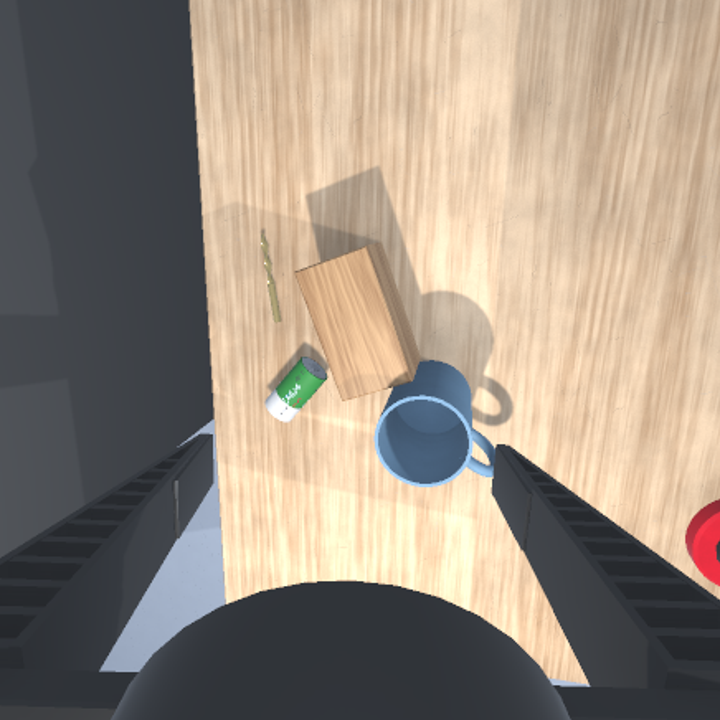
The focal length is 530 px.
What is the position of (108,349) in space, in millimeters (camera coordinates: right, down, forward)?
(-434, -18, 916)

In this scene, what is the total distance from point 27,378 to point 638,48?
81.2 cm

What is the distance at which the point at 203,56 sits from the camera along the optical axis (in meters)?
0.481

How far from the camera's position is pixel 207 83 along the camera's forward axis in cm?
48.6

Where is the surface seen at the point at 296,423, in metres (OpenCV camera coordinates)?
(-0.066, 0.067, 0.555)

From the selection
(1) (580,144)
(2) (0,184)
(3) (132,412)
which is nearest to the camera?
(1) (580,144)

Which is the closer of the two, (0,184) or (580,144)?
(580,144)

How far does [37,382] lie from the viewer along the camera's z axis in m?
0.766

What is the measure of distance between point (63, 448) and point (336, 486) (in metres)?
0.509

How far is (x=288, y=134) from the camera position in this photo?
48.3cm

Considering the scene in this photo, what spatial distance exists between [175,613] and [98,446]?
1.040 metres

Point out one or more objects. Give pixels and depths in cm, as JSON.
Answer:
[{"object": "battery", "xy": [296, 388], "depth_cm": 50.9}, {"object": "block", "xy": [360, 321], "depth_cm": 42.7}, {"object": "mug", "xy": [430, 428], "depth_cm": 52.3}]

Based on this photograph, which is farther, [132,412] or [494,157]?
[132,412]

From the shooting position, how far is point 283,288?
0.521 meters

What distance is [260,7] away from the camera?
461mm

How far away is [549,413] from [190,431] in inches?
36.49

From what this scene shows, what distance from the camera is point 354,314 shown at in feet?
1.400

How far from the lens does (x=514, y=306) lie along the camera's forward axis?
0.482 meters
